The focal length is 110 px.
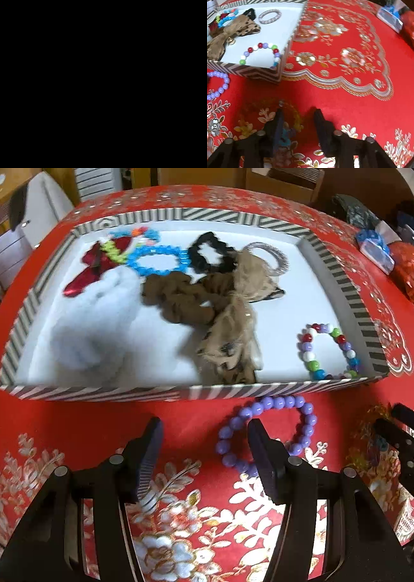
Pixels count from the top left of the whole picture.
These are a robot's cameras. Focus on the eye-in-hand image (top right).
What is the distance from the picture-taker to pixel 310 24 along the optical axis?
206mm

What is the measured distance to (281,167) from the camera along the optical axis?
0.10 metres

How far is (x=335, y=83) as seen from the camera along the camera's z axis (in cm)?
14.9

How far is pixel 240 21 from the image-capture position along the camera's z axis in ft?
0.49

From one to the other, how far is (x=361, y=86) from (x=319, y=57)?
7.8 centimetres

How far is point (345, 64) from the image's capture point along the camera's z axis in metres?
0.17

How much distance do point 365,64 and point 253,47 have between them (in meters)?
0.19

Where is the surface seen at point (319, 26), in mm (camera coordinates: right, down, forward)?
(22, -119, 206)

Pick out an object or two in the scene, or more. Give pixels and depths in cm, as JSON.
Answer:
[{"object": "tray", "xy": [259, 70], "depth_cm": 10.8}]

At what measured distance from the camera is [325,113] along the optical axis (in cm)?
13.0

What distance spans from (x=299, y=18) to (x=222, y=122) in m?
0.24

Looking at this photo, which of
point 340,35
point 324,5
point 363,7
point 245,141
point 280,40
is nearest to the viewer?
point 245,141

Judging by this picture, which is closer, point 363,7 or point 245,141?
point 245,141

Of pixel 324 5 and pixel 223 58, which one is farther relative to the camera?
pixel 324 5

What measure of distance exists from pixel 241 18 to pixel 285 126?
8.12 inches

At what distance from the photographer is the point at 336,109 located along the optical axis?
133mm

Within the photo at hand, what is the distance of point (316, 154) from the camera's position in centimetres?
10.7

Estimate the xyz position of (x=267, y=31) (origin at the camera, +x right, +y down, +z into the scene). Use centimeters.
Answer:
(-8.1, -10.4, 18.3)
